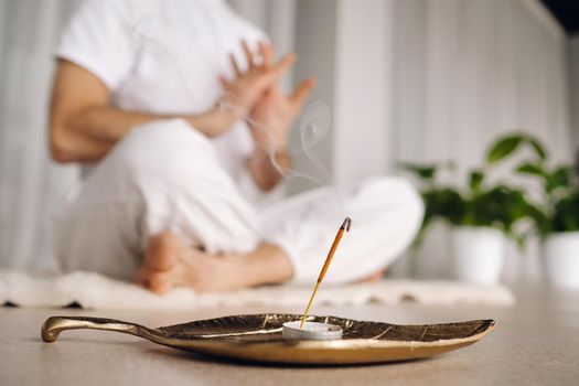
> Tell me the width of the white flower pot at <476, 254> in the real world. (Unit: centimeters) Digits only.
15
